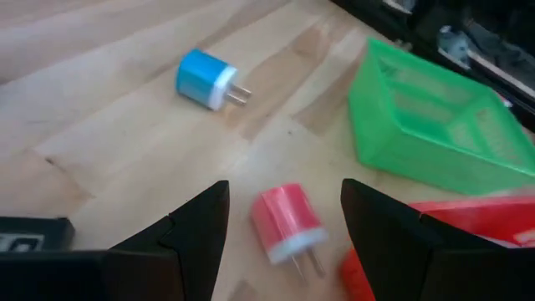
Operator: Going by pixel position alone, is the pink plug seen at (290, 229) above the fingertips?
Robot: no
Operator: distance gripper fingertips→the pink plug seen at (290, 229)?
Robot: roughly 0.037 metres
